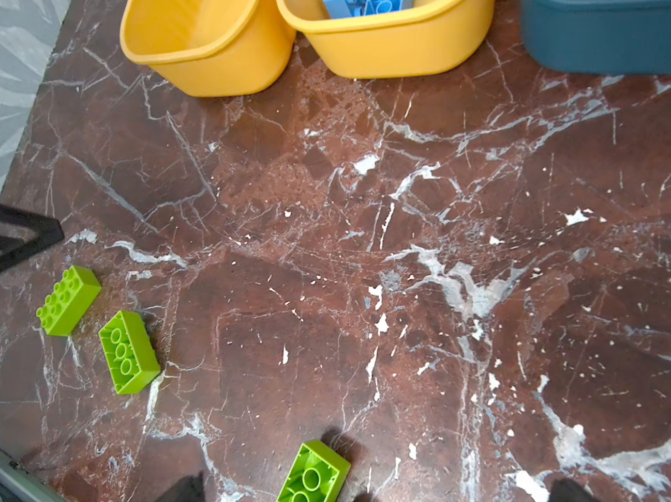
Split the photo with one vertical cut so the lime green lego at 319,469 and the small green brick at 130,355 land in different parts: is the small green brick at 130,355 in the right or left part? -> Left.
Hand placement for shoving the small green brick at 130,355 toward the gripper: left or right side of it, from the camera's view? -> Left.
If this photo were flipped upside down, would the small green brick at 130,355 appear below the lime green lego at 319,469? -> Yes.
